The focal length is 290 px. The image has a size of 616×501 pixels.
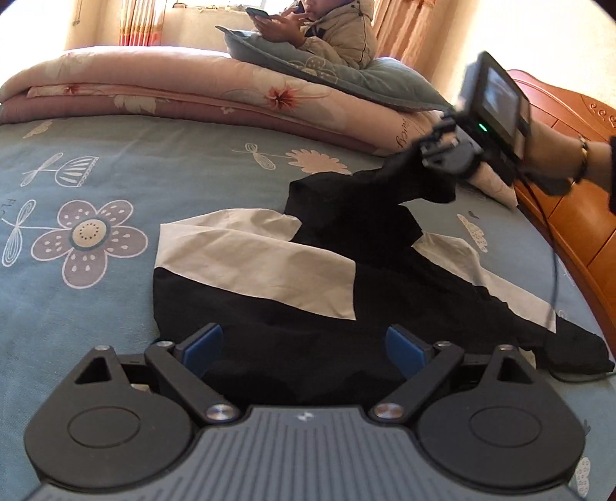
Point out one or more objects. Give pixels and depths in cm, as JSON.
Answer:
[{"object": "person", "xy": [338, 35], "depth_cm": 68.6}, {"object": "rolled pink floral quilt", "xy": [192, 96], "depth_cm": 60.0}, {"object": "blue flowered bedspread", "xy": [116, 185], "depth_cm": 38.0}, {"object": "grey-blue pillow", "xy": [346, 81], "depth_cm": 65.0}]

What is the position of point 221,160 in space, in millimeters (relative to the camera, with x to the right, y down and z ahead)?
(-158, -190, 508)

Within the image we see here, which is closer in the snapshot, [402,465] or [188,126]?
[402,465]

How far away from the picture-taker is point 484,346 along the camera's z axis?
336 millimetres

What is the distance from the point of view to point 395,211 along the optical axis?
417mm

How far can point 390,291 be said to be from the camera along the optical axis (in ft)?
1.143

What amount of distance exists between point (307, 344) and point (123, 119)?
702mm

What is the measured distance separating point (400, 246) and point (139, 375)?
41.2 cm

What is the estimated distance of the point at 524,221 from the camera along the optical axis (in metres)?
0.849

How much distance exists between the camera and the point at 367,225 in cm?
41.1

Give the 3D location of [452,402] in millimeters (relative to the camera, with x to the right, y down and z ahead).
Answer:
(37, 35, 59)

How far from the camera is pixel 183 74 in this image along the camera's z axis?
55.2 cm

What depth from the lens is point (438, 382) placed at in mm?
72

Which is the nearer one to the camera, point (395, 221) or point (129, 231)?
point (129, 231)

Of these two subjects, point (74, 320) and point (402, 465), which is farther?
point (74, 320)

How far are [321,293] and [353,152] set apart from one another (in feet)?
1.752

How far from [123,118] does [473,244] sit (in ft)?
2.946

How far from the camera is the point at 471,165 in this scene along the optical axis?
250 millimetres
